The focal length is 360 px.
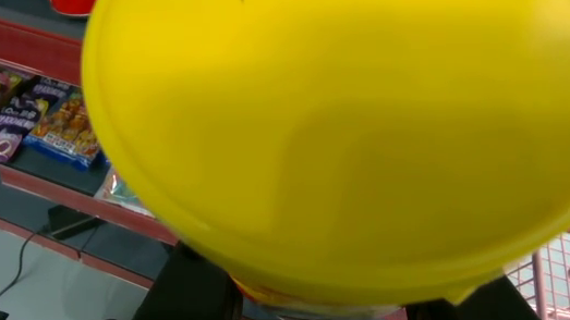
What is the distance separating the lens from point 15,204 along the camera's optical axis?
1.094 meters

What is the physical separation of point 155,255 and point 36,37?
0.823 meters

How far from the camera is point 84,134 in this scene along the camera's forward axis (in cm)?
71.4

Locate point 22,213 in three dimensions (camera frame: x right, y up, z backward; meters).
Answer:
(-0.796, -0.164, -1.080)

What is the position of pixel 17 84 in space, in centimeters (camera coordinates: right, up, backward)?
(-59.7, 16.9, -80.2)

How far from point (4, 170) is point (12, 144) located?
5.4 centimetres

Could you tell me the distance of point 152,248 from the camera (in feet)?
3.362

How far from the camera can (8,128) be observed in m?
0.741

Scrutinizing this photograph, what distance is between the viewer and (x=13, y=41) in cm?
31.0

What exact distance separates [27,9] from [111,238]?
86.0 centimetres

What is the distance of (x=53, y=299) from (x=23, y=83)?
2.205 feet

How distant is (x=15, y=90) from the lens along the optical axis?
2.623ft

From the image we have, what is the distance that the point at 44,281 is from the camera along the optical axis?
3.645 feet

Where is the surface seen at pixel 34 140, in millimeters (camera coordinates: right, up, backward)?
(-499, 37, -712)

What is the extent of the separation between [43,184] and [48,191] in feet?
0.052

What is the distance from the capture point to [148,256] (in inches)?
39.98

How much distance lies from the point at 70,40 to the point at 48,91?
618mm

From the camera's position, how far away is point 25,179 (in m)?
0.705
